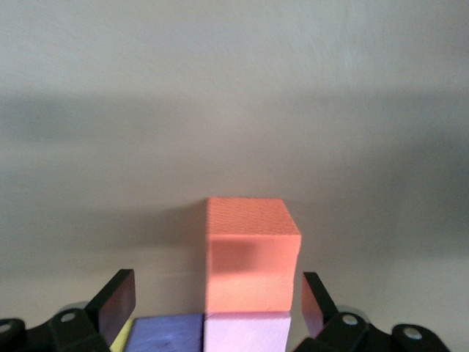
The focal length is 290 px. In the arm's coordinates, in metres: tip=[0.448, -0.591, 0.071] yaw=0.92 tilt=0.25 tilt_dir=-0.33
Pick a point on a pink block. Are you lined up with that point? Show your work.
Pink block: pixel (245, 331)
Spot straight below the gripper: (218, 269)
Error right in the image ≈ 0.016 m
Error up in the image ≈ -0.053 m
Image right, in the arm's axes = (cos(yaw), sin(yaw)) = (cos(0.92), sin(0.92)) = (0.606, 0.796)
Image up, in the arm's axes = (-sin(yaw), cos(yaw)) = (-0.796, 0.606)
Move = error right × image right + error up × image up = 0.016 × (0.606, 0.796) + (-0.053) × (-0.796, 0.606) = (0.052, -0.019) m
Goal = tip + move = (0.448, -0.591) + (0.052, -0.019) = (0.500, -0.610) m
Length of the move = √(0.052² + (-0.019)²) = 0.055 m
Lined up (within 0.02 m)? 0.055 ≥ 0.02, so no
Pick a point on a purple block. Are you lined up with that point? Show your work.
Purple block: pixel (167, 334)
Spot straight below the gripper: (218, 269)
Error right in the image ≈ -0.048 m
Error up in the image ≈ -0.098 m
Image right, in the arm's axes = (cos(yaw), sin(yaw)) = (cos(0.92), sin(0.92)) = (0.606, 0.796)
Image up, in the arm's axes = (-sin(yaw), cos(yaw)) = (-0.796, 0.606)
Move = error right × image right + error up × image up = -0.048 × (0.606, 0.796) + (-0.098) × (-0.796, 0.606) = (0.049, -0.098) m
Goal = tip + move = (0.448, -0.591) + (0.049, -0.098) = (0.497, -0.689) m
Length of the move = √(0.049² + (-0.098)²) = 0.110 m
Lined up (within 0.02 m)? 0.110 ≥ 0.02, so no
